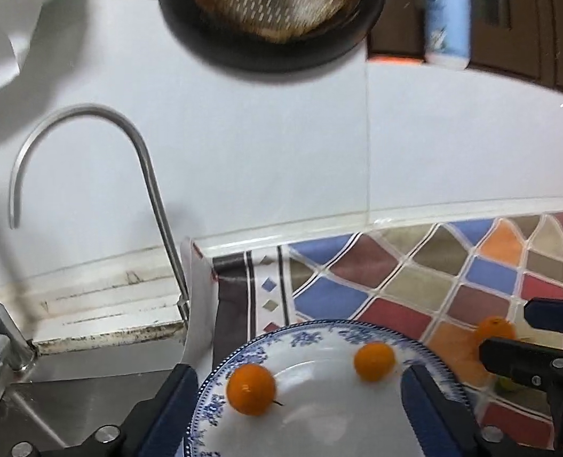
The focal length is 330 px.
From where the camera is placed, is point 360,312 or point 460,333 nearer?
point 460,333

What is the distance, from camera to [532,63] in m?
0.395

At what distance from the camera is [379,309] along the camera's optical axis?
329 millimetres

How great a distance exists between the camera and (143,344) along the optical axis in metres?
0.343

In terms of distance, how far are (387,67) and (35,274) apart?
0.529m

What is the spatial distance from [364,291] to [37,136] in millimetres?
346

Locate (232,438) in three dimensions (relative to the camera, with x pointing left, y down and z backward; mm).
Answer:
(39, 154, -207)

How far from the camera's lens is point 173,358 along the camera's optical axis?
32.2 cm

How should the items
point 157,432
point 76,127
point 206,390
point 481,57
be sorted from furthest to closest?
point 481,57 > point 76,127 > point 206,390 > point 157,432

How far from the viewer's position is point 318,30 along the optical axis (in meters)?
0.273

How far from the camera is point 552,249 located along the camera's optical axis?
394mm

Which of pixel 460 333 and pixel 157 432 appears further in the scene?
pixel 460 333

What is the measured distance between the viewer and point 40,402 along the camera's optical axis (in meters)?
0.268

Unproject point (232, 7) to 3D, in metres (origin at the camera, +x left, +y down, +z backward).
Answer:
(0.046, -0.206, -0.249)

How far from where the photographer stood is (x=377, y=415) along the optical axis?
0.699 feet

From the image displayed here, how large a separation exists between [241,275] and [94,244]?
19.8 cm

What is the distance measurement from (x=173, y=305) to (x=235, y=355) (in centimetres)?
13.7

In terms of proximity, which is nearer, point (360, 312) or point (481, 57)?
point (360, 312)

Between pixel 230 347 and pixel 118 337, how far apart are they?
0.159 meters

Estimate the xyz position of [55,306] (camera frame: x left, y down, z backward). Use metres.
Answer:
(0.327, 0.096, -0.380)

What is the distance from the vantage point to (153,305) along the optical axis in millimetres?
383

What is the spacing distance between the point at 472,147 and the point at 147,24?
16.61 inches

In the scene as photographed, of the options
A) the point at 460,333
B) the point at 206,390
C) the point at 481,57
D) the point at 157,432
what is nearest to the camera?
the point at 157,432
